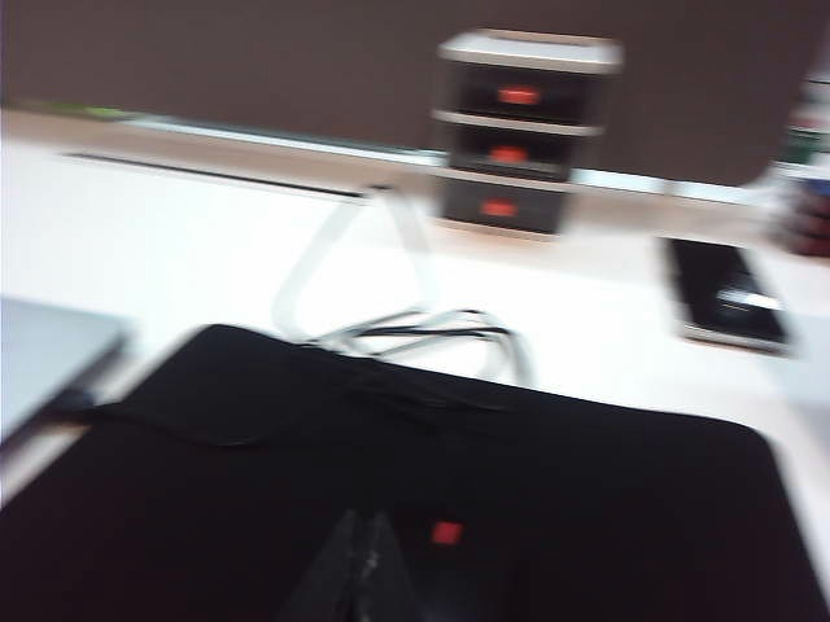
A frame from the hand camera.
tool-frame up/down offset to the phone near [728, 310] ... down by 14.3 centimetres
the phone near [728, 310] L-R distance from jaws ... right by 22.4 centimetres
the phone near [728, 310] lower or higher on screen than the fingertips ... higher
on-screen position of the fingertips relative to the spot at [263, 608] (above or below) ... above
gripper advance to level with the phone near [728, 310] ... 30.7 centimetres
